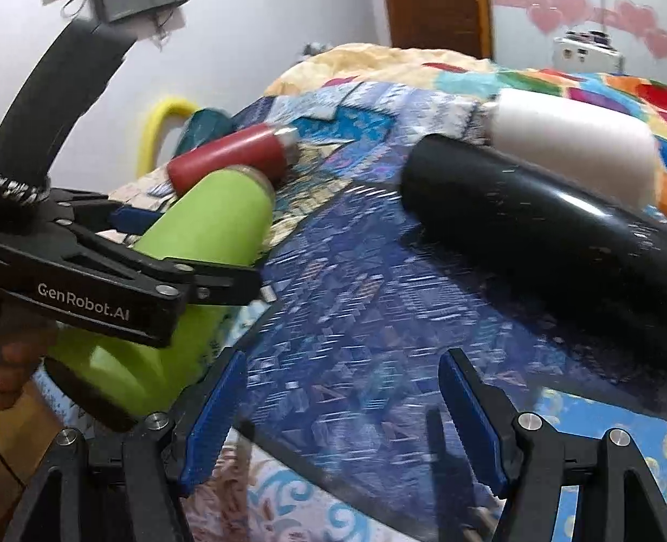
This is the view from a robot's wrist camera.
<question>how far apart the spot at pixel (373, 6) and the spot at pixel (425, 1)
(Unit: centimeters)</question>
<answer>43.9 centimetres</answer>
<question>how far apart the spot at pixel (427, 281) and the spot at pixel (419, 473)
(Unit: centimeters)</question>
<answer>10.5 centimetres</answer>
<question>how far apart the spot at pixel (204, 125) and the spot at pixel (568, 316)
(Unit: centimeters)</question>
<answer>38.6 centimetres</answer>
<question>Work out how far the spot at pixel (204, 125) is from the camera's viewpoint. (Unit: centimeters)</question>
<answer>33.9 centimetres</answer>
<question>Distance from camera to the spot at pixel (425, 1): does it exceed 300 centimetres? Reply YES or NO.</question>
<answer>NO</answer>
<question>Find the depth of the spot at pixel (568, 316). (Unit: centimeters)</question>
<answer>14.5 centimetres</answer>
<question>What's the distance to the spot at pixel (427, 281) from the camera position, in centimeters?</question>
<answer>18.3 centimetres</answer>
